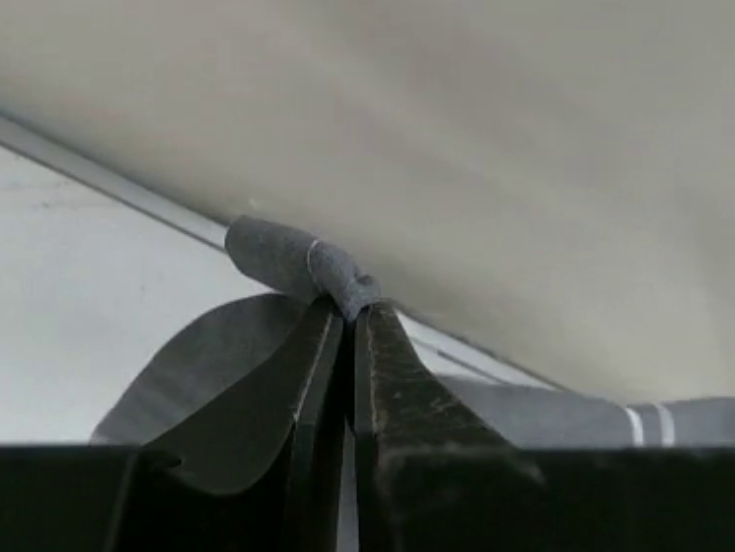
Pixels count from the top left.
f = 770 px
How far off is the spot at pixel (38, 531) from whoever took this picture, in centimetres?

The camera is 3.2 centimetres from the spot at pixel (38, 531).

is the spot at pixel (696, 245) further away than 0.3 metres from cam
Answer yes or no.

yes

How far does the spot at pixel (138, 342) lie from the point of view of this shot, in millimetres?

Around 587 millimetres.

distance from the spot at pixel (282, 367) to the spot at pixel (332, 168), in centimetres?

51.9 centimetres or so.

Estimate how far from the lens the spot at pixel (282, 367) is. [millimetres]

It's 107 millimetres away.

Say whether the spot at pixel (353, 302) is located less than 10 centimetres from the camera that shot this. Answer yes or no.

no

